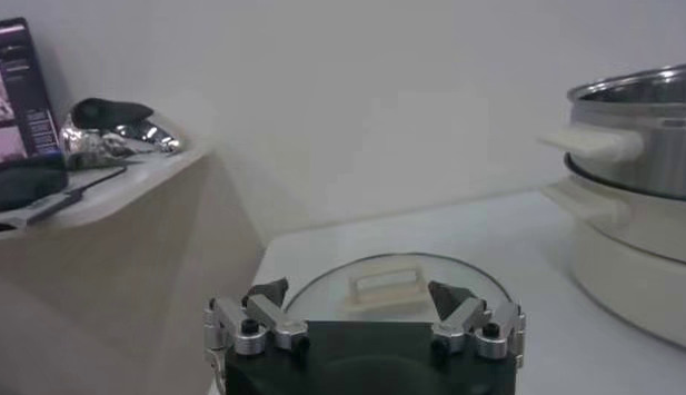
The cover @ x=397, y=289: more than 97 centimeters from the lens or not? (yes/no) no
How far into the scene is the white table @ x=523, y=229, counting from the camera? Roughly 57.1 centimeters.
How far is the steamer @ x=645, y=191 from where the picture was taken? It's about 29.8 centimeters away.
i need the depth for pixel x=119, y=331 Roughly 81.9 centimeters from the viewpoint.
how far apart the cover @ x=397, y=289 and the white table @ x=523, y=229 Around 27.0 centimeters, point to point.
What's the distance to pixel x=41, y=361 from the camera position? Roughly 84.8 centimeters from the viewpoint.
